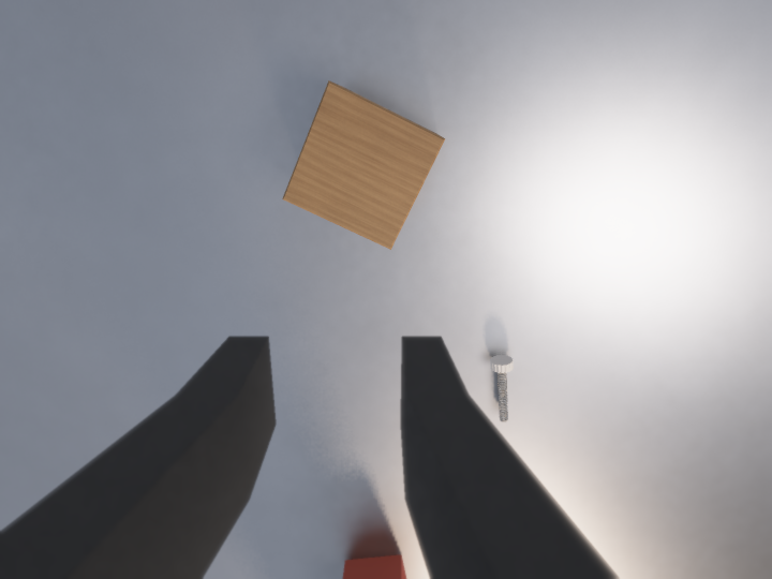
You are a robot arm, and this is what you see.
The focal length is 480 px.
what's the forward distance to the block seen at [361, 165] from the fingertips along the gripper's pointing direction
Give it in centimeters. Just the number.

9.6

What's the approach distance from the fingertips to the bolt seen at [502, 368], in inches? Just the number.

5.2

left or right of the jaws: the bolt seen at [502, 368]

right

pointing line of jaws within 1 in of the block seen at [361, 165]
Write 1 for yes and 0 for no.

0

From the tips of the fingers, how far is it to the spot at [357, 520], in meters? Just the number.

0.238

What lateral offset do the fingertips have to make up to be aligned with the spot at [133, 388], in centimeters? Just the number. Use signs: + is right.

-13.5

